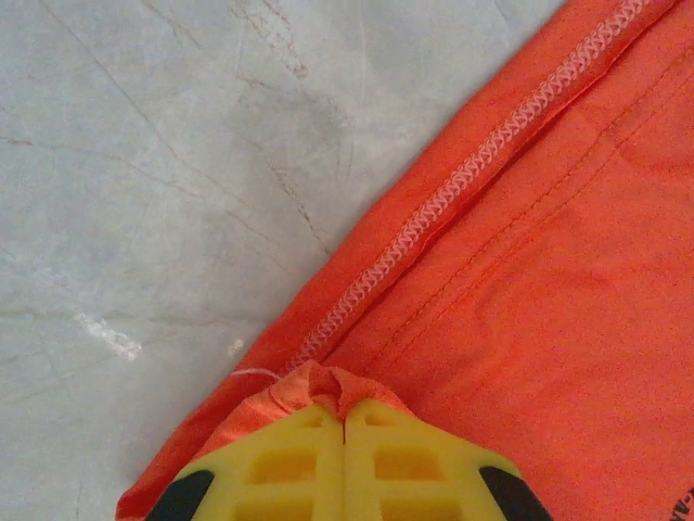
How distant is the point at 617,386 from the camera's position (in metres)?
0.157

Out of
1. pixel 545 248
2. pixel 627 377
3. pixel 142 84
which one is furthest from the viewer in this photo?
pixel 627 377

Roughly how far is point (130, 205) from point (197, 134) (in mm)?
28

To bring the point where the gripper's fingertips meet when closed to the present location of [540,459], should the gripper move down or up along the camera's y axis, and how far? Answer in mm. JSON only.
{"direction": "down", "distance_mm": 38}

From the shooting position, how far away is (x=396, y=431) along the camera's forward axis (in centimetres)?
7.4

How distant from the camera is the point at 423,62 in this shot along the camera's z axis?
11.8 cm

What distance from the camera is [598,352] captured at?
0.151m

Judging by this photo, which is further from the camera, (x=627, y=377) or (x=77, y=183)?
(x=627, y=377)

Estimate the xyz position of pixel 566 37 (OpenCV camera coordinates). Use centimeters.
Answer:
(6.3, -6.3, 11.8)

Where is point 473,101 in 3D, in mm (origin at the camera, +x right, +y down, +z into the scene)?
(38, -46, 120)

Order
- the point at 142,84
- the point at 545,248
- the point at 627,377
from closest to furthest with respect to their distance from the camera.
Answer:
1. the point at 142,84
2. the point at 545,248
3. the point at 627,377

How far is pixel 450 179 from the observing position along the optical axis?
0.402 feet

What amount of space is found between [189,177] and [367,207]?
0.051 metres

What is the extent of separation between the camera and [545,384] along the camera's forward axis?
0.487 ft

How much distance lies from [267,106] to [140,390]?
0.095 meters

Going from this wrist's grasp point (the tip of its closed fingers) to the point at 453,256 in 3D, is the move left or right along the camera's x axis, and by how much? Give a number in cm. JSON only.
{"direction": "right", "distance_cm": 3.3}

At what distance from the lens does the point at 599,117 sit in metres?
0.125

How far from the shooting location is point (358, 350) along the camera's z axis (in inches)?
5.15

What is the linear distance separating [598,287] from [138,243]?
14.7cm

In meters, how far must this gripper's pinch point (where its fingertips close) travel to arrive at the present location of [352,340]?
0.039

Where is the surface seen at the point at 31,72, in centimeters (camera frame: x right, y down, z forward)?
(-7.9, -4.8, 10.7)

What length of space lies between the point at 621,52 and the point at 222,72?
114mm

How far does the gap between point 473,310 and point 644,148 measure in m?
0.073

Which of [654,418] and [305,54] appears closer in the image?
[305,54]

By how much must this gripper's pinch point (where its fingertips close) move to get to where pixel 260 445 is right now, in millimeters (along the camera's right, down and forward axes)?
(-14, -5, -23)

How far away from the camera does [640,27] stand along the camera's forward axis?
12.0 centimetres

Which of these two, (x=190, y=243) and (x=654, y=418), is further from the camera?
(x=654, y=418)
